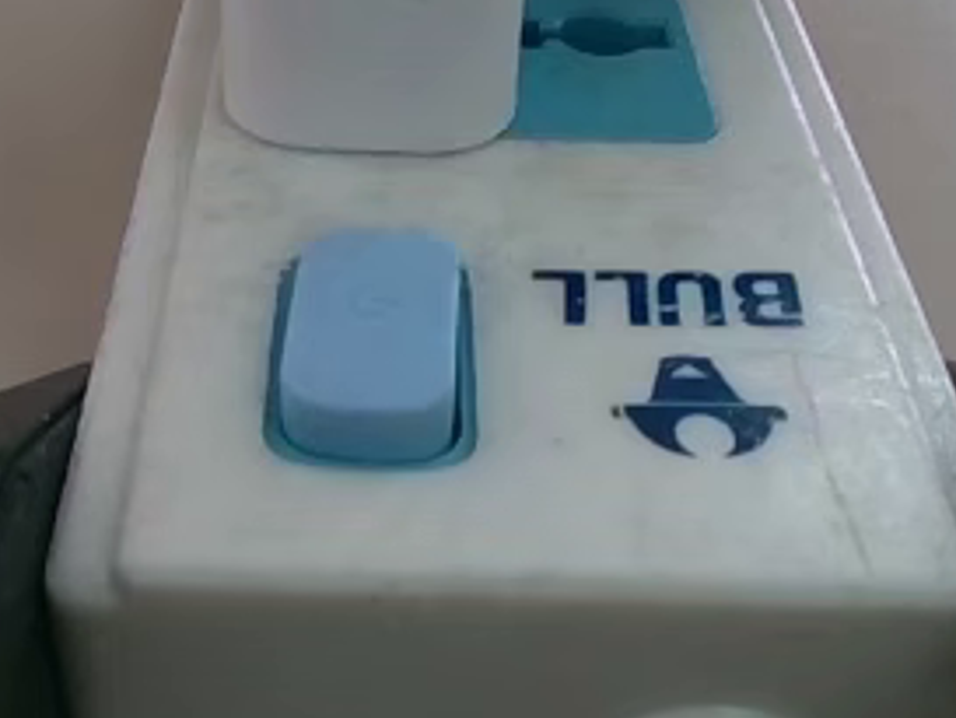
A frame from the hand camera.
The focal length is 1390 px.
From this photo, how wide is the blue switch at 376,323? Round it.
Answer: approximately 0.01 m
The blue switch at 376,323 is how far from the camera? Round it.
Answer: approximately 0.09 m
